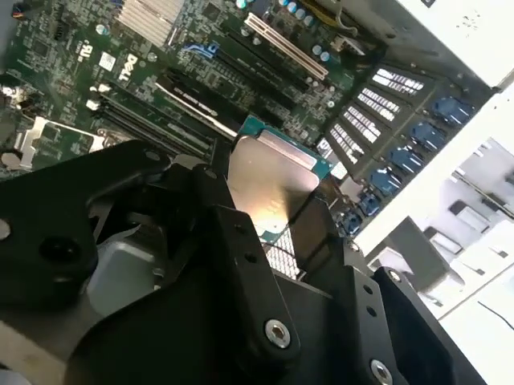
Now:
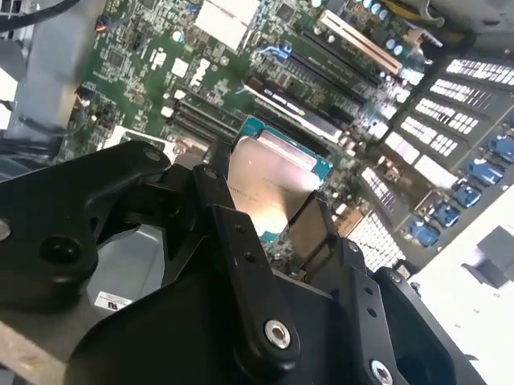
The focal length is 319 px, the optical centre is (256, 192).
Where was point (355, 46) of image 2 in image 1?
[281, 50]
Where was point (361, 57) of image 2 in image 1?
[289, 61]
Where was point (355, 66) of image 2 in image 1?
[283, 70]
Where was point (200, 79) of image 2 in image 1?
[128, 74]
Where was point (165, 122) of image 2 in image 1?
[91, 115]
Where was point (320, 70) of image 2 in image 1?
[249, 72]
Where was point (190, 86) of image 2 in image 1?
[119, 80]
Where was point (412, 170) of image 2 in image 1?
[329, 177]
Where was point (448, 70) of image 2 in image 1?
[374, 79]
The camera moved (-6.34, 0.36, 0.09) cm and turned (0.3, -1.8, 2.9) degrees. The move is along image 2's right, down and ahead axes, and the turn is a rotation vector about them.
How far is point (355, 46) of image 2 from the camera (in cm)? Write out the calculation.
Match in image 1: (281, 50)
Lens distortion: small
Without the rotation = (281, 50) rotated by (-0.3, 1.8, -2.9) degrees = (284, 50)
Shift in x = 284 - 355 = -71 px
Pixels from centre = 284 - 256 = 28 px
Depth = (focal length · move right - pixels from centre · move ahead) / shift = (319 · (-6.34) - 28 · 0.09) / (-71) = (-2022.46 - 2.52) / (-71) = -2024.98 / (-71) = 28.5 cm
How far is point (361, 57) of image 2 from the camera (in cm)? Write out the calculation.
Match in image 1: (289, 61)
Lens distortion: small
Without the rotation = (289, 61) rotated by (-0.3, 1.8, -2.9) degrees = (292, 61)
Shift in x = 292 - 361 = -69 px
Pixels from centre = 292 - 256 = 36 px
Depth = (focal length · move right - pixels from centre · move ahead) / shift = (319 · (-6.34) - 36 · 0.09) / (-69) = (-2022.46 - 3.24) / (-69) = -2025.7 / (-69) = 29.4 cm
